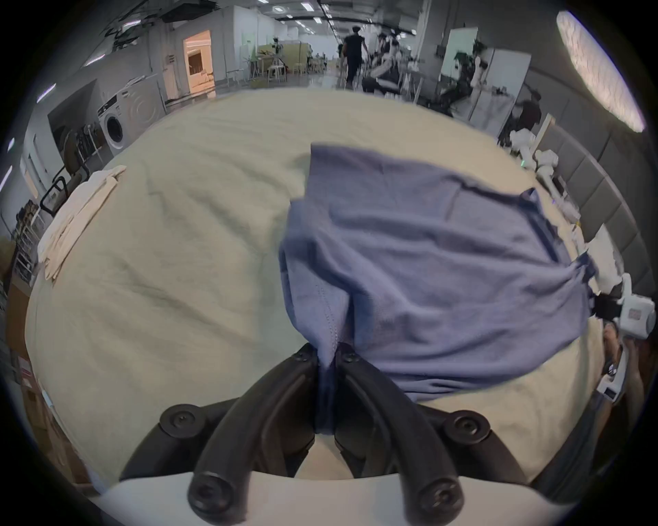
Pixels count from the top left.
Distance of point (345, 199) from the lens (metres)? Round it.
about 0.21 m
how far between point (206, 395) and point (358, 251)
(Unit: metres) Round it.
about 0.17 m
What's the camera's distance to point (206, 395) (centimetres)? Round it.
about 9 cm
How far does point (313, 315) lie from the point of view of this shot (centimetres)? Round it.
about 13 cm
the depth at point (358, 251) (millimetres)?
about 173 mm
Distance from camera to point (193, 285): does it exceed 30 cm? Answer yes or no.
no
